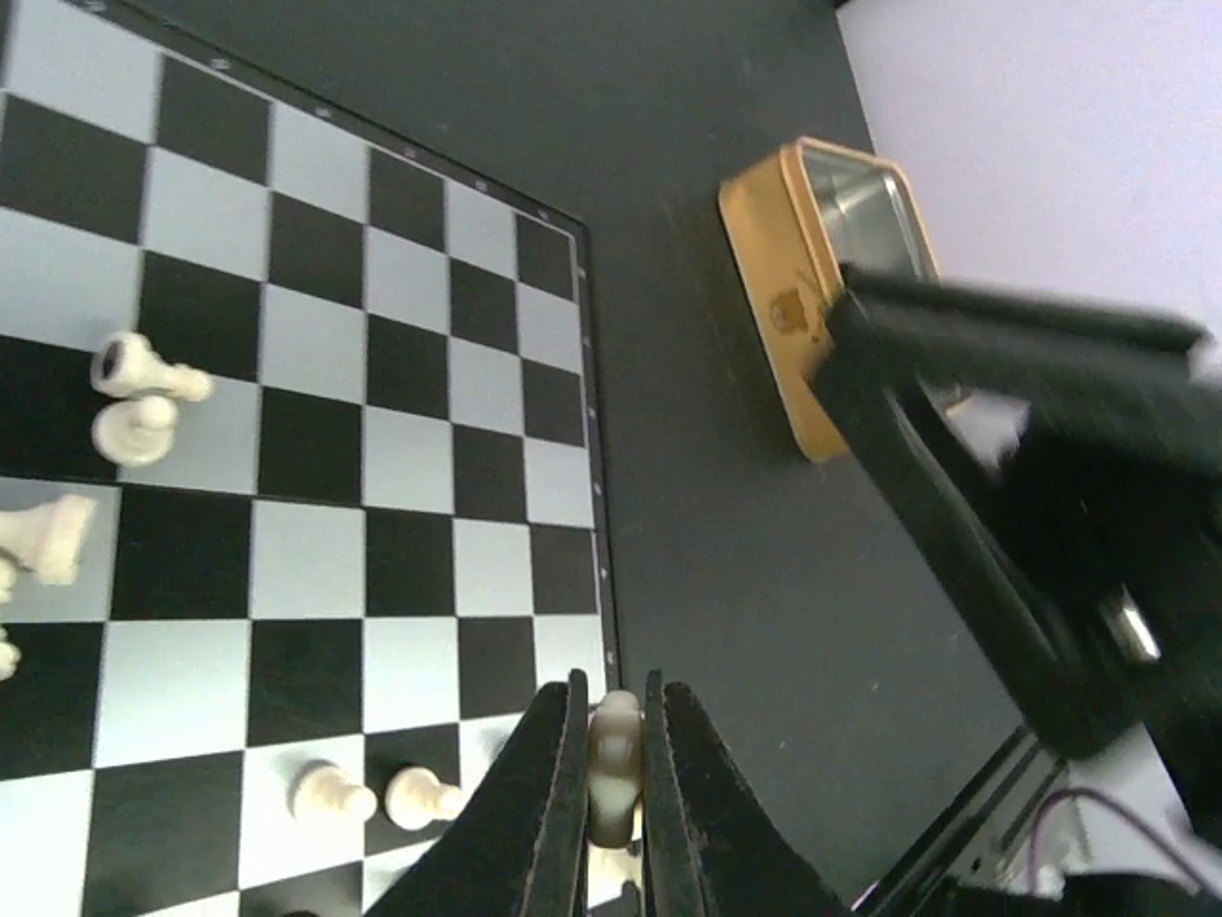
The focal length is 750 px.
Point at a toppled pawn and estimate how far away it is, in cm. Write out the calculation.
Location: (329, 797)
Edge pixels: (333, 765), (333, 824)
Apparent size = 824 - 765 = 59 px
Physical size ≈ 1.4 cm
Distance = focal length * physical size / apparent size = 750 * 1.4 / 59 = 17.8 cm
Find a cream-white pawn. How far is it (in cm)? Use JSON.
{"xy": [128, 367], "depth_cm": 17.2}
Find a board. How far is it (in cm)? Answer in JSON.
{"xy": [350, 577], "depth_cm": 21.3}
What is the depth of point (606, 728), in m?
0.088
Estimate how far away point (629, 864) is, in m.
0.245
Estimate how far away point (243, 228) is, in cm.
21.5
